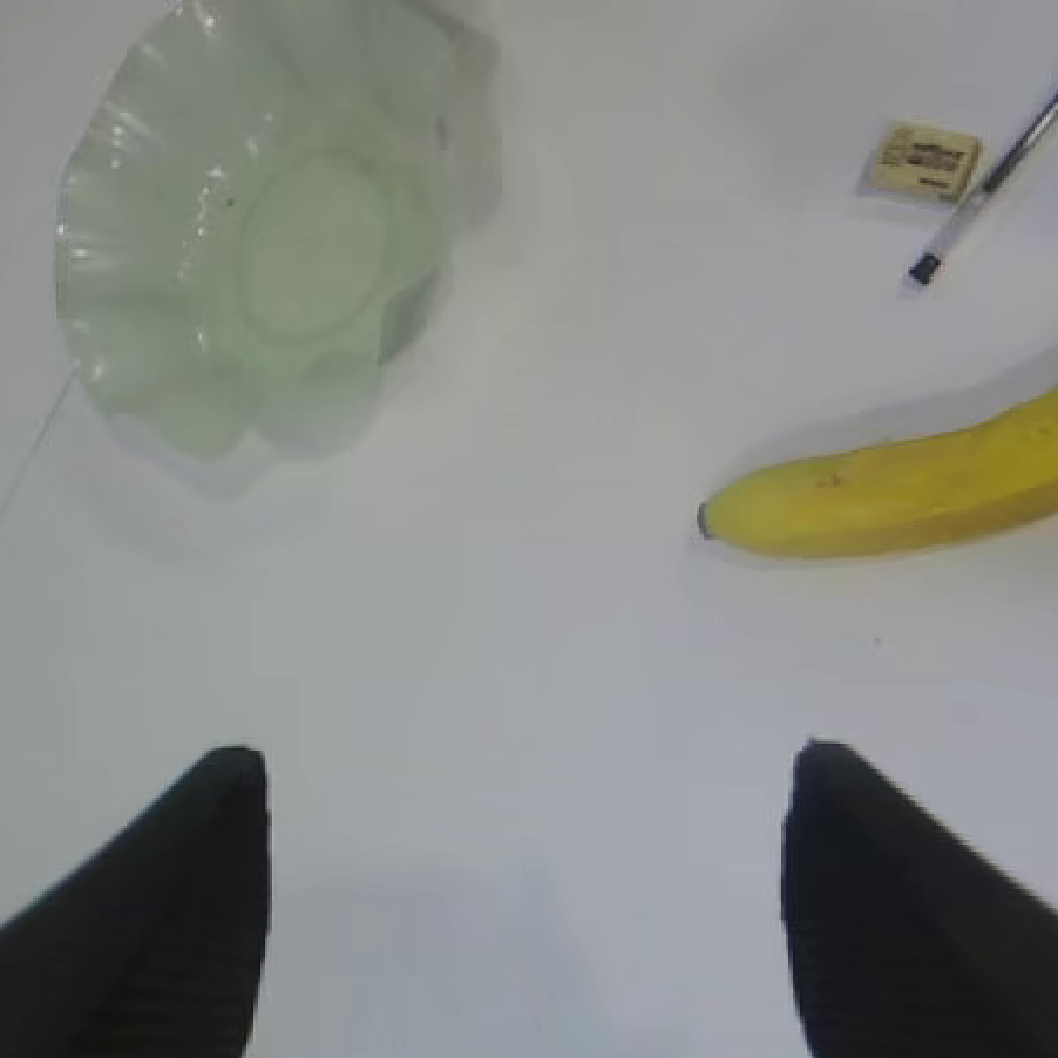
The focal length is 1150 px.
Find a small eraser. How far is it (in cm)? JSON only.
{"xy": [923, 160], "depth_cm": 40.9}
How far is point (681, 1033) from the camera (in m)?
0.416
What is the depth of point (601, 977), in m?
0.432
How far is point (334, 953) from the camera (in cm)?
49.0
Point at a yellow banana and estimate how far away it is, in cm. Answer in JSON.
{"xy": [995, 437], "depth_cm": 36.0}
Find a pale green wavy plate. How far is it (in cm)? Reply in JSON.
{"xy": [137, 174], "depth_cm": 54.5}
